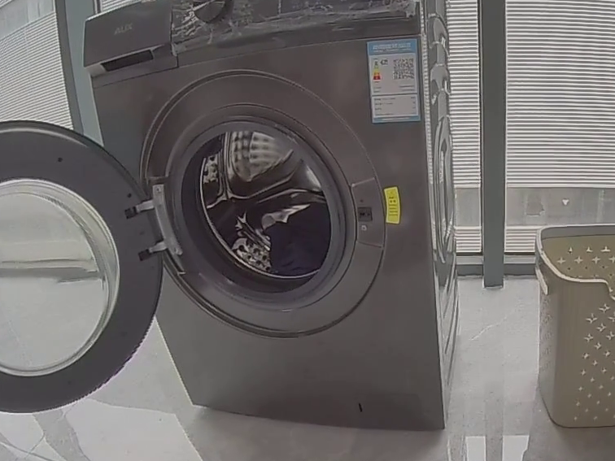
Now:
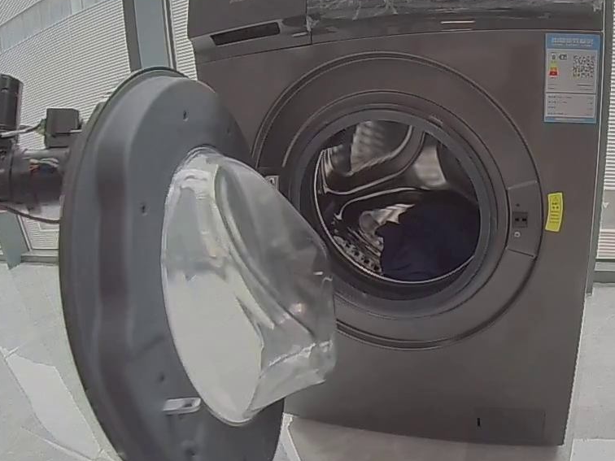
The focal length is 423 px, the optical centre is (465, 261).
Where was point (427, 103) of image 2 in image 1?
[276, 113]
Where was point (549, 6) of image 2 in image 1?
[367, 17]
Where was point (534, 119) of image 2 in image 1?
[365, 121]
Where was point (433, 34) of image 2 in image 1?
[273, 51]
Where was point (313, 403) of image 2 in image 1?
[217, 393]
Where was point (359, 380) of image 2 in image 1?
[259, 371]
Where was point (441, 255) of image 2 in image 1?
[318, 251]
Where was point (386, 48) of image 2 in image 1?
[237, 66]
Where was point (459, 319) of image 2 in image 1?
[326, 309]
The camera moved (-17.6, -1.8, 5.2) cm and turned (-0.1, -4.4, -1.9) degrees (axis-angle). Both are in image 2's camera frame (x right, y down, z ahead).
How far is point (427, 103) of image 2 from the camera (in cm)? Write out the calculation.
Same point in image 1: (276, 113)
Lens distortion: too large to triangulate
Depth by eye ≈ 53.2 cm
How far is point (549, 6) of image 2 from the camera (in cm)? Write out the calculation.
Same point in image 1: (367, 17)
Lens distortion: too large to triangulate
Depth by eye ≈ 45.1 cm
